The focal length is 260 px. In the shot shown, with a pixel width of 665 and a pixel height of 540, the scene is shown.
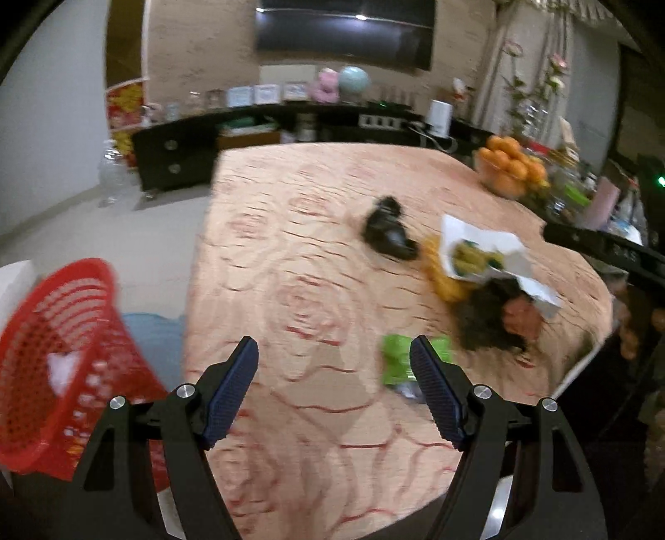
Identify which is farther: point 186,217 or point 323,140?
point 323,140

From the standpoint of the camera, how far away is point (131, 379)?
5.20 inches

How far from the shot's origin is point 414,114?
1.282m

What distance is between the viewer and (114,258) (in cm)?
84.0

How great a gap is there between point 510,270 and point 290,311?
227mm

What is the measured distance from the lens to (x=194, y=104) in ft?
3.324

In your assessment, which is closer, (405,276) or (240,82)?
(405,276)

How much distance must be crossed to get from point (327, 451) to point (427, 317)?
0.145 m

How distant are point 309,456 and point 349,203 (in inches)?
12.91

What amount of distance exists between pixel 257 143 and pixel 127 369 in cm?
140.1

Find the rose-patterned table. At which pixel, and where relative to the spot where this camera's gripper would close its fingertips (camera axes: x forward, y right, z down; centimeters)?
[299,232], offset (17.4, -4.0, -8.7)

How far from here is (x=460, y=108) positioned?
1514mm

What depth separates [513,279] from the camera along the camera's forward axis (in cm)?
15.0

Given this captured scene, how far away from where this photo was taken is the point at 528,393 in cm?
15.8

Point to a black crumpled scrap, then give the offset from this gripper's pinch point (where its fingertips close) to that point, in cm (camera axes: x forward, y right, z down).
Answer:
(389, 230), offset (13.7, 6.1, -8.4)

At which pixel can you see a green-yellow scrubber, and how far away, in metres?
(474,257), 0.222 metres

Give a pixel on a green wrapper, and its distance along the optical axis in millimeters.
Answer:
[397, 362], 172 millimeters

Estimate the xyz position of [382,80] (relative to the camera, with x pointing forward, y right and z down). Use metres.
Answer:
(1.446, 0.362, -1.430)

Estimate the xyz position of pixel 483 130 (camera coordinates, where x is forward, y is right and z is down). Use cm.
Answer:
(141.4, 110.4, -106.6)

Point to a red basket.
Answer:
(62, 365)

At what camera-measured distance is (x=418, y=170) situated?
0.538m

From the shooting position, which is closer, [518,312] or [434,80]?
[518,312]
